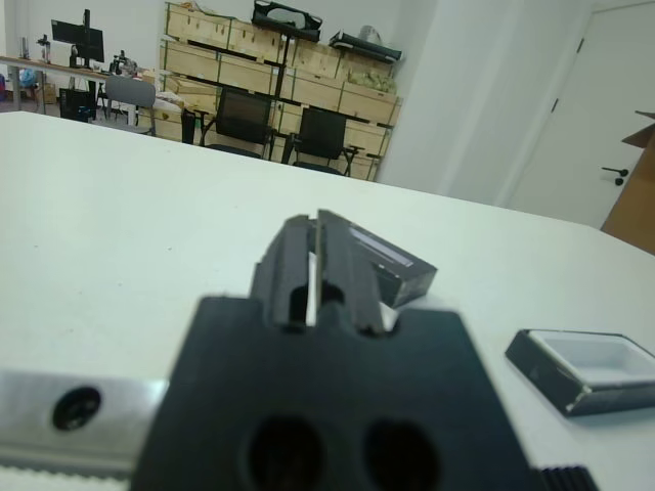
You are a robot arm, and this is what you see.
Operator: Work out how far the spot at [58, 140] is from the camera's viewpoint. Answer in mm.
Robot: about 462 mm
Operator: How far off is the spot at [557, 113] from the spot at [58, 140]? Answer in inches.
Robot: about 121.8 in
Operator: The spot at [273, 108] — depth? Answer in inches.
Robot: about 107.3 in
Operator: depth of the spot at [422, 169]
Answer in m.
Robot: about 2.750 m
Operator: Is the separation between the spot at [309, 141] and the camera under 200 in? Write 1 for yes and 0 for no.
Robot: 1
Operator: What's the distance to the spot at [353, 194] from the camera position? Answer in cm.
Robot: about 56.8 cm
